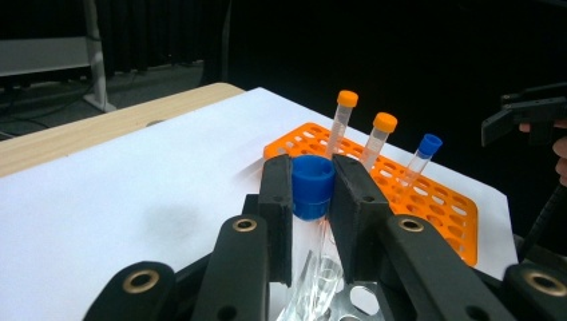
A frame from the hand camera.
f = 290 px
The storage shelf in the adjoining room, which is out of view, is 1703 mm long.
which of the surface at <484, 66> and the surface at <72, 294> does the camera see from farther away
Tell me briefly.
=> Farther: the surface at <484, 66>
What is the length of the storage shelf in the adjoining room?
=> 1703 mm
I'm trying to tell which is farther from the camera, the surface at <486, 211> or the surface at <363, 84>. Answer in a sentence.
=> My answer is the surface at <363, 84>.
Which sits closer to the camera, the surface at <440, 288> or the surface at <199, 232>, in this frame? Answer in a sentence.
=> It's the surface at <440, 288>.
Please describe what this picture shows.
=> A black gripper holds a blue-capped clear tube above a white-covered table, on which an orange rack holds further capped tubes.
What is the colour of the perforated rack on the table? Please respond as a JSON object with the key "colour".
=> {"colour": "orange"}
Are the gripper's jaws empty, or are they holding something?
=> Holding something
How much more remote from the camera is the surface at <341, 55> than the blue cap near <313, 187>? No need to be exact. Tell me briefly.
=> Around 1.08 m, I think.
